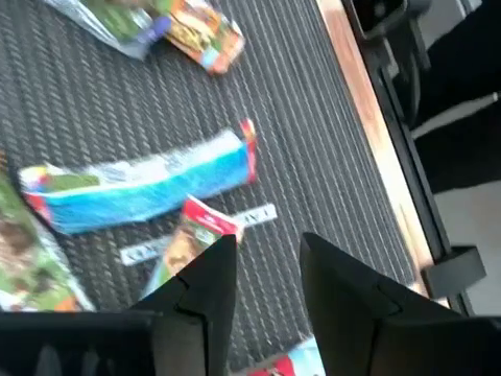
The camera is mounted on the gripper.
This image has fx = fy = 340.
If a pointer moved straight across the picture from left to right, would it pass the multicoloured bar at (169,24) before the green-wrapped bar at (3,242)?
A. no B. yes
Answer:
A
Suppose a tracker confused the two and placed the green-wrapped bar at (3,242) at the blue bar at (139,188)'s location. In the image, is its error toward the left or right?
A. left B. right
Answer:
B
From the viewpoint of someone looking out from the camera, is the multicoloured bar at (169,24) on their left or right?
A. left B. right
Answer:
A
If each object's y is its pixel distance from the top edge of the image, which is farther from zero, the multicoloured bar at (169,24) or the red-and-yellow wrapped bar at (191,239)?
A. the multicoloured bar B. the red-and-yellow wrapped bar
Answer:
B
